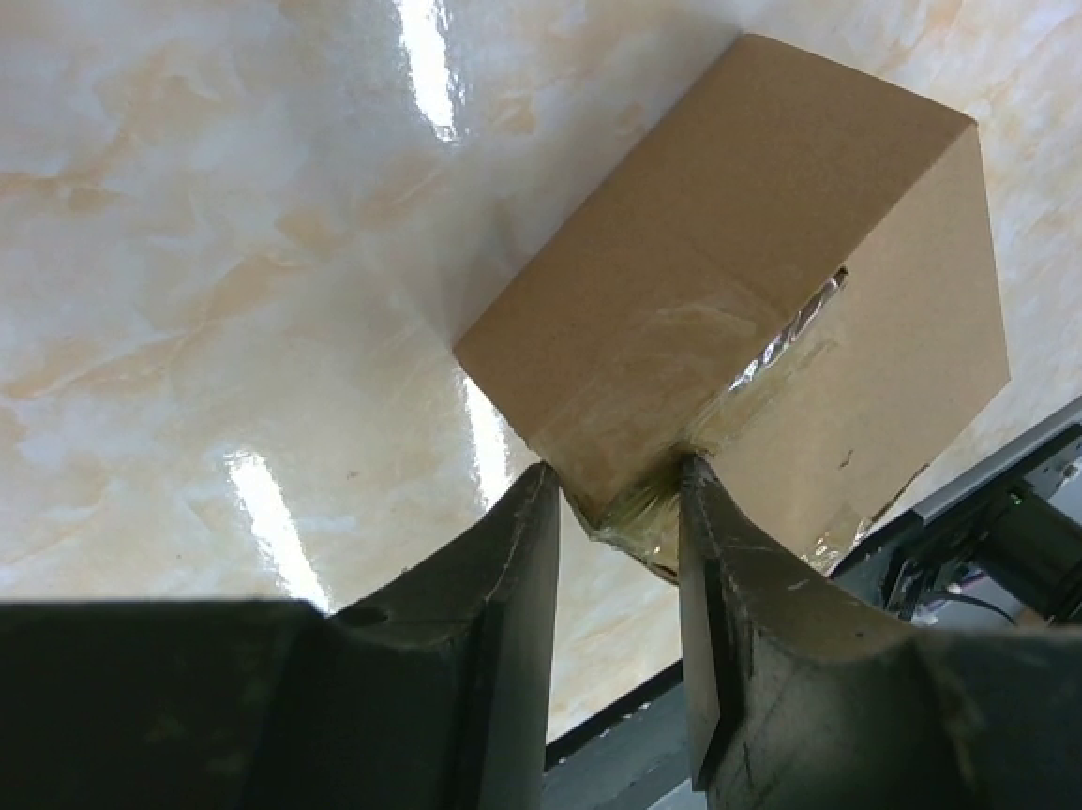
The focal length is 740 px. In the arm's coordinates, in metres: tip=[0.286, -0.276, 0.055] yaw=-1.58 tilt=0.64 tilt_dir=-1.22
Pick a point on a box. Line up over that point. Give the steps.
Box: at (797, 175)
Going straight down, the gripper lands at: (614, 477)
Error right in the image: about 0.047 m
Error up in the image: about 0.051 m
Image right, in the arm's axes = (cos(yaw), sin(yaw)) = (cos(-1.58), sin(-1.58)) = (-0.009, -1.000)
Image up, in the arm's axes = (-sin(yaw), cos(yaw)) = (1.000, -0.009)
Move = error right * image right + error up * image up = 0.047 * (-0.009, -1.000) + 0.051 * (1.000, -0.009) = (0.051, -0.047) m
Goal = tip + move = (0.286, -0.276) + (0.051, -0.047) = (0.337, -0.323) m
Distance to move = sqrt(0.051^2 + (-0.047)^2) = 0.069 m
Lined up before the move (within 0.02 m)? 0.069 >= 0.02, so no
